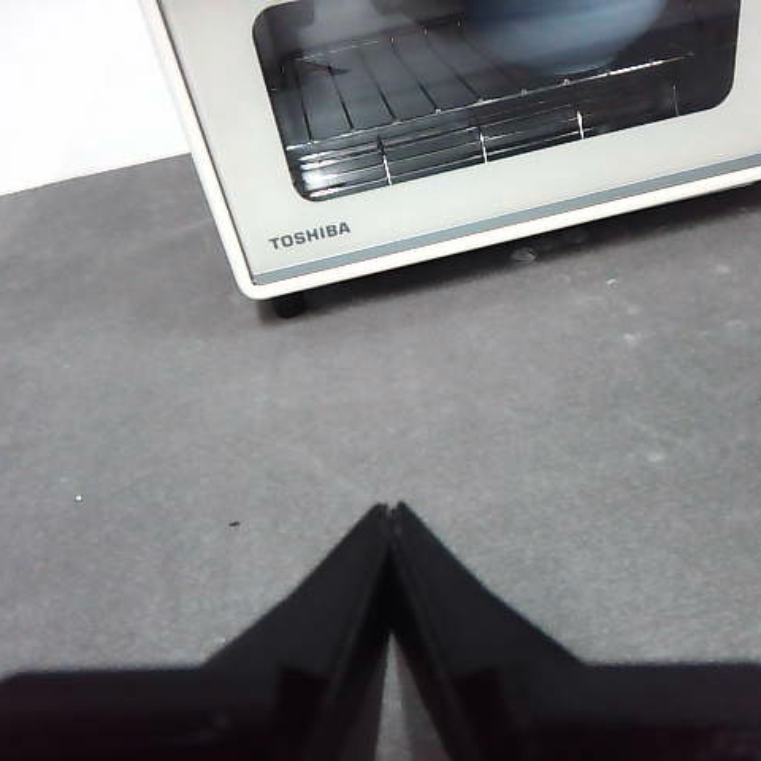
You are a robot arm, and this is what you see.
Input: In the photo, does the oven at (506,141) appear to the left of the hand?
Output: nope
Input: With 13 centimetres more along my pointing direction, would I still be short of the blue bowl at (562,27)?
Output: yep
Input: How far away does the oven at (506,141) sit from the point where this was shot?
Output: 35.3 centimetres
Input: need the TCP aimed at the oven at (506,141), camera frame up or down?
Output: up
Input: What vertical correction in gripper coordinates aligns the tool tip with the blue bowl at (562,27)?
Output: up 10.7 centimetres
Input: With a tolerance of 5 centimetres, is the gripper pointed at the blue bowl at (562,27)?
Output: nope
